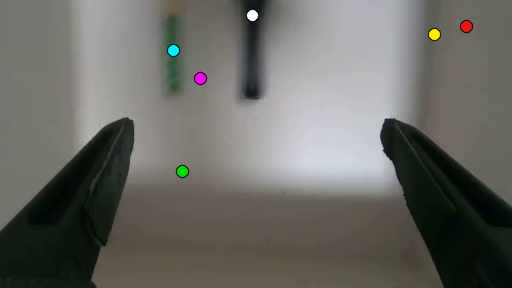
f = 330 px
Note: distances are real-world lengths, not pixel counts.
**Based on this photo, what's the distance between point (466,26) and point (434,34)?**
1.7 in

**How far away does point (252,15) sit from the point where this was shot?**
11.7 in

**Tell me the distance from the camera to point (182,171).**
13.0 in

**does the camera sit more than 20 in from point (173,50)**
Nope

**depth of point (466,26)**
10.2 in

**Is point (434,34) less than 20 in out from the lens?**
Yep

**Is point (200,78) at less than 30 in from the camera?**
Yep

